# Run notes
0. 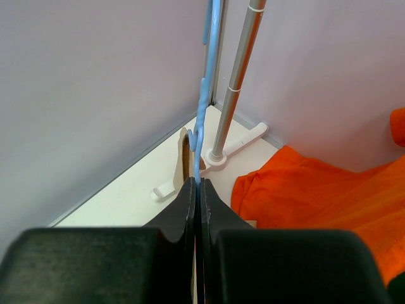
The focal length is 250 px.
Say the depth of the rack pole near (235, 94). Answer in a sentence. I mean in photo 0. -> Along the camera's viewing axis, the rack pole near (235, 94) is 16.8 inches out.
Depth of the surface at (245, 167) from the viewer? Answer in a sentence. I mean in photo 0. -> In camera coordinates, the surface at (245, 167) has a depth of 25.1 inches.
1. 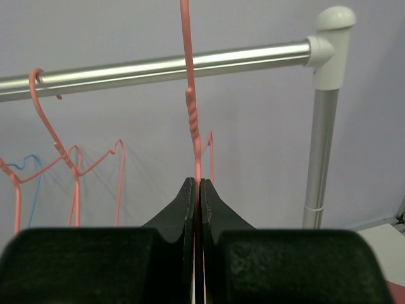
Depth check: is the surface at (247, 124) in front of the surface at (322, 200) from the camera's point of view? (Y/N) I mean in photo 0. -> N.
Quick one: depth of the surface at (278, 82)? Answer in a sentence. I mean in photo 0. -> The scene depth at the surface at (278, 82) is 22.8 inches.
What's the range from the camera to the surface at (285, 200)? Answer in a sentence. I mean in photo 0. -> The surface at (285, 200) is at a depth of 22.3 inches.
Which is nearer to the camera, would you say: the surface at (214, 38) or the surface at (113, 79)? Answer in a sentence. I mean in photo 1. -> Comparing the surface at (214, 38) with the surface at (113, 79), the nearer to the camera is the surface at (113, 79).
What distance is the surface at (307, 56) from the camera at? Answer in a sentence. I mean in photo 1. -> From where the picture was taken, the surface at (307, 56) is about 7.9 inches away.
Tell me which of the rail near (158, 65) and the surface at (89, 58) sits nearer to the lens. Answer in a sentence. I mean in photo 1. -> Between the rail near (158, 65) and the surface at (89, 58), the lens is nearest to the rail near (158, 65).
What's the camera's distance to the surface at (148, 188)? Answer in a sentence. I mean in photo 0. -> The surface at (148, 188) has a depth from the camera of 22.9 inches.
